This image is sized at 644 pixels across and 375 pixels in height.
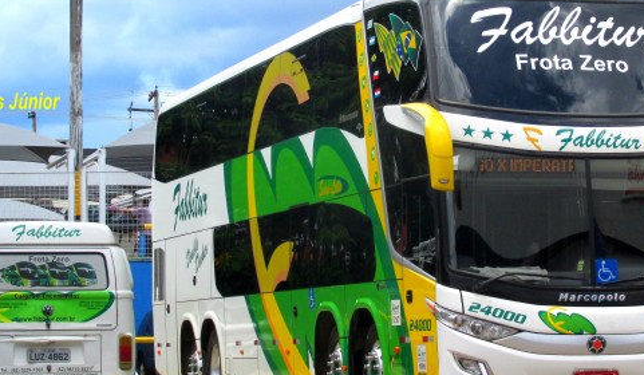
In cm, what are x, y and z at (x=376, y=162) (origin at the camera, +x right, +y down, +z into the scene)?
(57, -26, 1650)

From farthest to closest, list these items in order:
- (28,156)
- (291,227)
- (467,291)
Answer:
(28,156) > (291,227) > (467,291)

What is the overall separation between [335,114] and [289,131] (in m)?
1.63

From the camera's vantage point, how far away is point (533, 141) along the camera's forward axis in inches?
599

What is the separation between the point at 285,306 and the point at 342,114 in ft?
10.1

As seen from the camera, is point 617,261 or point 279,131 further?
point 279,131

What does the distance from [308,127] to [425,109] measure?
3898 mm

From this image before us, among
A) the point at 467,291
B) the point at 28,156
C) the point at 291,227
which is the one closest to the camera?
the point at 467,291

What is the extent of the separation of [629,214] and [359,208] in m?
3.11

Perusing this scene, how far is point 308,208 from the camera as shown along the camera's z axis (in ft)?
61.5

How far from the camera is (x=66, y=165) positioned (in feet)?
108

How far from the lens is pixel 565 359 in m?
14.9

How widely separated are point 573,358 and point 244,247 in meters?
7.12

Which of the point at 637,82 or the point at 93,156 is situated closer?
the point at 637,82

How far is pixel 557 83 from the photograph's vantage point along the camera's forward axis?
15551 millimetres

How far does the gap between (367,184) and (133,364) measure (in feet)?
10.5

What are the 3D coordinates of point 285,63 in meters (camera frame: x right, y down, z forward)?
(-0.45, -1.53, 19.78)

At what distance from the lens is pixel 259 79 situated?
20.7 meters

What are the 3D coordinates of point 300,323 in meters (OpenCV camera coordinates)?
(-0.26, 1.63, 19.09)

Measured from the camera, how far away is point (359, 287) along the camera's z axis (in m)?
17.2

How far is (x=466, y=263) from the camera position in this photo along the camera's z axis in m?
15.1

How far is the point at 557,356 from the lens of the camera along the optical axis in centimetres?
1491

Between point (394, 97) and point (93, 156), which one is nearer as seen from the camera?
point (394, 97)
